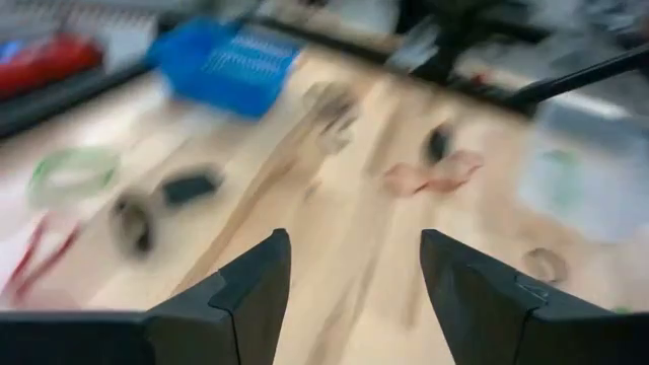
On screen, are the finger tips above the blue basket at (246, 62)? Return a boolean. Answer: False.
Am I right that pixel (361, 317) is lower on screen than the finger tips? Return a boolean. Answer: True.
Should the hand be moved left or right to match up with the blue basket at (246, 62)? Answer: Should be left.
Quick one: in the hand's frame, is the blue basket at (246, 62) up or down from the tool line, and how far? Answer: It's 61 mm up.
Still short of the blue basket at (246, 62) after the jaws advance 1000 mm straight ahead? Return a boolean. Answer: false
